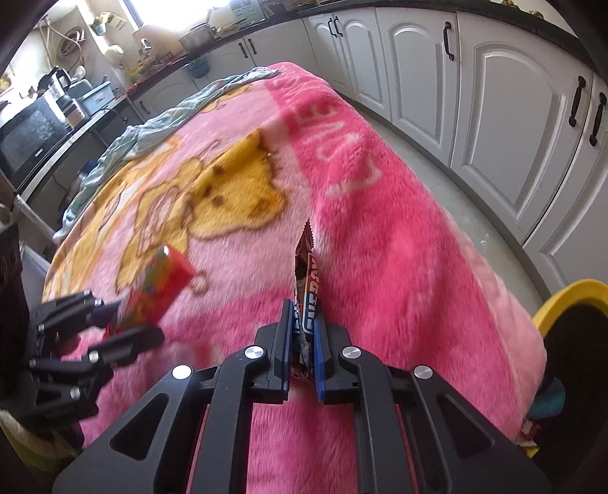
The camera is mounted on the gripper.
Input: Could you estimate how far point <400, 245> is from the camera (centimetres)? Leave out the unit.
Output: 12.4
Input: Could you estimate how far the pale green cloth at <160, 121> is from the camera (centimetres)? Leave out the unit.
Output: 43.8
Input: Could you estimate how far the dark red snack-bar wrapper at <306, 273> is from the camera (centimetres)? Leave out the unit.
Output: 11.8
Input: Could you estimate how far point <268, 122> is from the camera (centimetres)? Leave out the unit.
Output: 23.1
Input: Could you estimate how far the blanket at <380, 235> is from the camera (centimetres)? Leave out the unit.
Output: 13.6
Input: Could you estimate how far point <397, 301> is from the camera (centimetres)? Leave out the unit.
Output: 10.5
